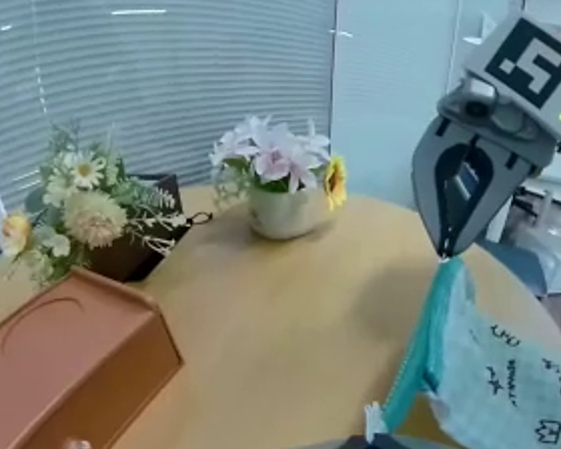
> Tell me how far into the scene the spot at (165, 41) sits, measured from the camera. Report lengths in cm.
76.2
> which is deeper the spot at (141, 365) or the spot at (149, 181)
spot at (149, 181)
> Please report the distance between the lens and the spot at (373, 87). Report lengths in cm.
133.7
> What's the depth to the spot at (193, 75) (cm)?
84.2
